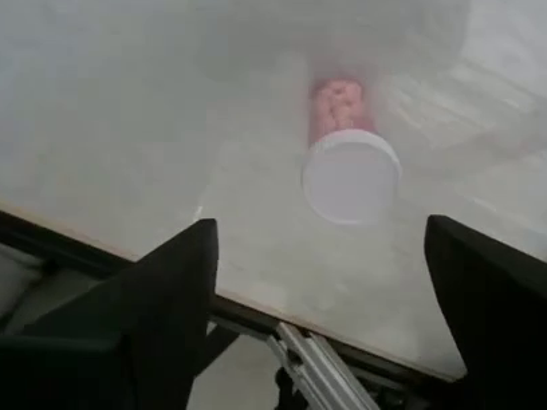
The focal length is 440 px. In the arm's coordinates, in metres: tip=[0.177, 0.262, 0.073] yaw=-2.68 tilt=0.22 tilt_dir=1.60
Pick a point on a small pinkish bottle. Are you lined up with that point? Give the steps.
Small pinkish bottle: pixel (342, 144)
Spot straight below the gripper: (333, 203)
Gap right in the image ≈ 0.001 m
Gap up in the image ≈ 0.017 m
Image right, in the arm's axes = (cos(yaw), sin(yaw)) = (cos(-2.68), sin(-2.68)) = (-0.895, -0.445)
Image up, in the arm's axes = (-sin(yaw), cos(yaw)) = (0.445, -0.895)
Move = gap right · image right + gap up · image up = 0.001 · (-0.895, -0.445) + 0.017 · (0.445, -0.895) = (0.007, -0.016) m
Goal = tip + move = (0.177, 0.262) + (0.007, -0.016) = (0.184, 0.246) m
Length of the move = √(0.007² + (-0.016)²) = 0.017 m
Lined up (within 0.02 m)? 0.017 < 0.02, so yes
